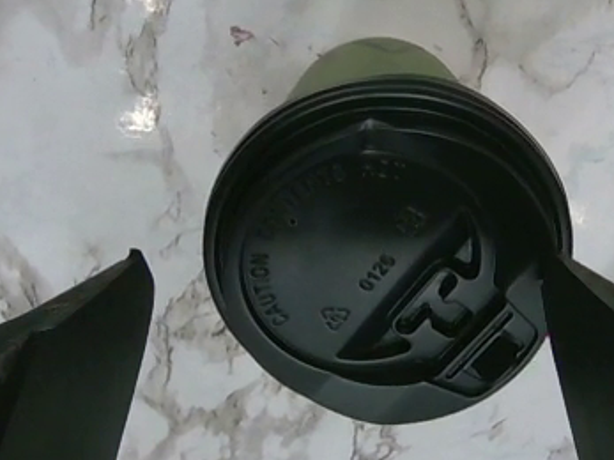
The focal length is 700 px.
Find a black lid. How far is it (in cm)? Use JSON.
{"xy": [386, 216], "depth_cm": 15.2}
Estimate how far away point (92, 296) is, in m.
0.120
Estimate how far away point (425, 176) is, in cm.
14.9
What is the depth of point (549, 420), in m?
0.336
